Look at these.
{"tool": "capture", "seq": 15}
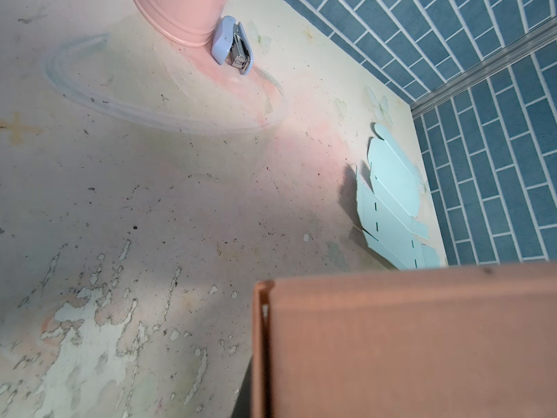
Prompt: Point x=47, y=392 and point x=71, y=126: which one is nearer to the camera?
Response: Point x=47, y=392.

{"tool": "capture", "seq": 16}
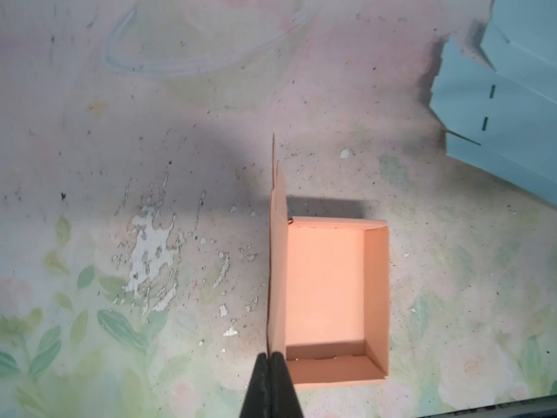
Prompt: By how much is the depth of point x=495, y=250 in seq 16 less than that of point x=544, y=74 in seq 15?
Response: 31.1 cm.

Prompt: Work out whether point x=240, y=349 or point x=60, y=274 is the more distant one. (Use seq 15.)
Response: Point x=240, y=349.

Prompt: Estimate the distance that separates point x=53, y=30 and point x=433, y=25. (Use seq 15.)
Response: Roughly 69.2 cm.

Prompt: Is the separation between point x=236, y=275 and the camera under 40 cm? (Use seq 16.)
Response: Yes.

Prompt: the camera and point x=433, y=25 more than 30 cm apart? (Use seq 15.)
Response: Yes.

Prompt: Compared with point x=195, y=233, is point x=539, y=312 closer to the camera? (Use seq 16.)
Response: No.

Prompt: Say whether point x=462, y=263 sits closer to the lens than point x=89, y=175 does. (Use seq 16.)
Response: No.

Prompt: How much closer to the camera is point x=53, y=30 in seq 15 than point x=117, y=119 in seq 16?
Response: 6.9 cm.

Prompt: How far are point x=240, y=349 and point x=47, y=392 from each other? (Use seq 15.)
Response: Roughly 14.1 cm.

